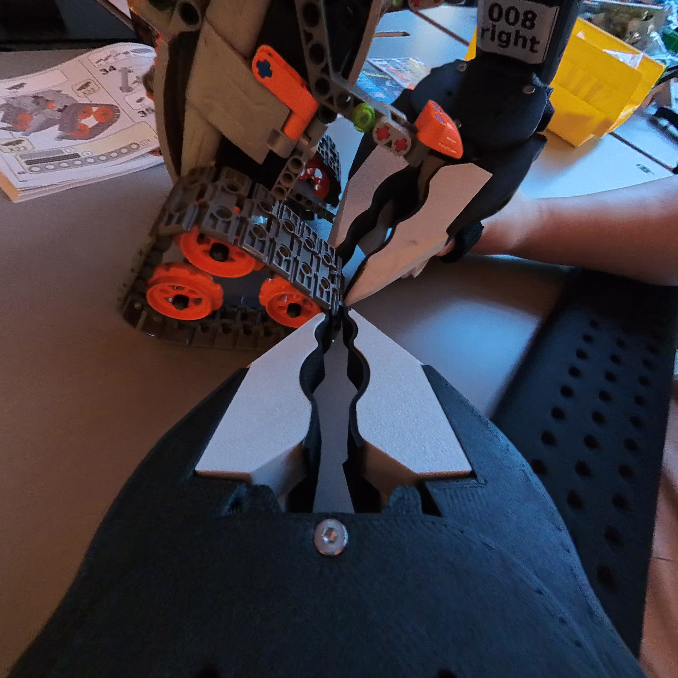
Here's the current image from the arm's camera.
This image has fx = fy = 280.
Operator: What's the depth to the point at (402, 387) in millimeters?
Robot: 87 mm
Operator: Distance between the point at (512, 189) and the point at (184, 676) please
Use millimeters.
Robot: 197 mm
Operator: Would you say the point at (325, 359) or the point at (640, 14) is farther from the camera?
Robot: the point at (640, 14)
Operator: Could you work out the distance between the point at (640, 14) and the point at (405, 51) in millimeters?
Robot: 470 mm
Operator: Is the point at (192, 359) farther from the camera than the point at (405, 51), or is it the other way around?
Robot: the point at (405, 51)
Operator: what is distance of the point at (184, 676) to the camera
Use millimeters.
Robot: 37 mm
